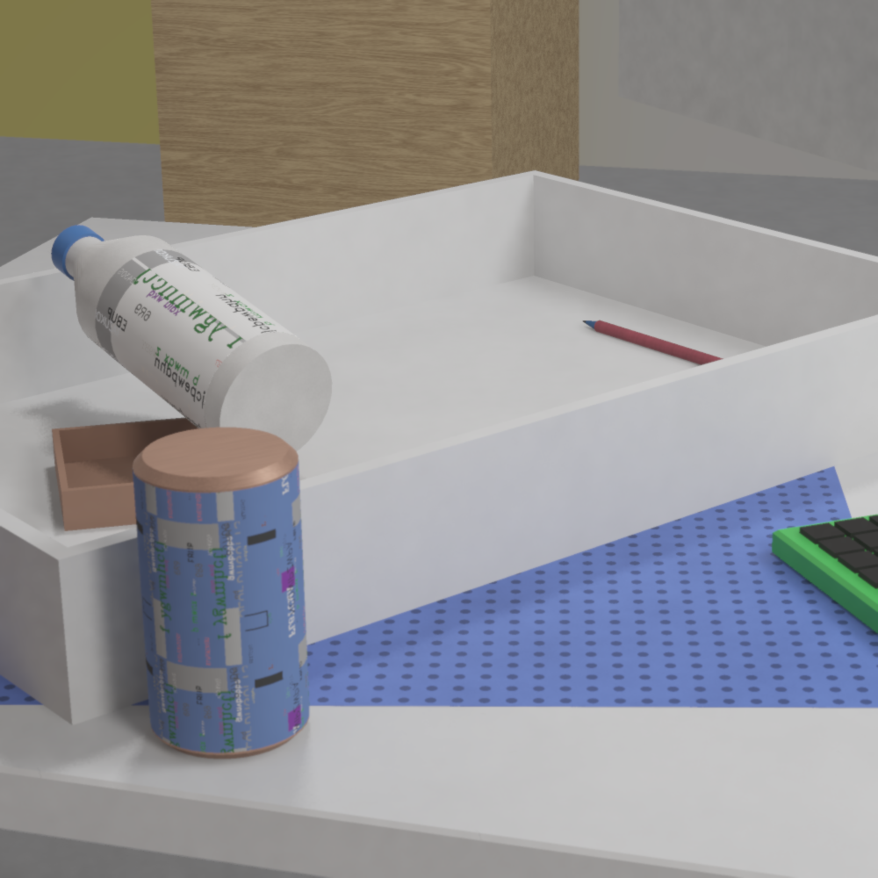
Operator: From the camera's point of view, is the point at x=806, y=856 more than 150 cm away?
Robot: no
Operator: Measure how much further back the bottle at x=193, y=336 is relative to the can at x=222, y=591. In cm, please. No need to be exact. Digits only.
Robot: 28
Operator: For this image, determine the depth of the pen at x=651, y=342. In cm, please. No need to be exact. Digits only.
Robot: 139
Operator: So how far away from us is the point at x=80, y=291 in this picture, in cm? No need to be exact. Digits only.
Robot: 122
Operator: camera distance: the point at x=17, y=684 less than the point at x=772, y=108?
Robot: yes
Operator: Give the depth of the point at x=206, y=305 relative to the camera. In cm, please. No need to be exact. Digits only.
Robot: 116
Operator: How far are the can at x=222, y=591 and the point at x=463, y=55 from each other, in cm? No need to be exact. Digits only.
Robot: 234
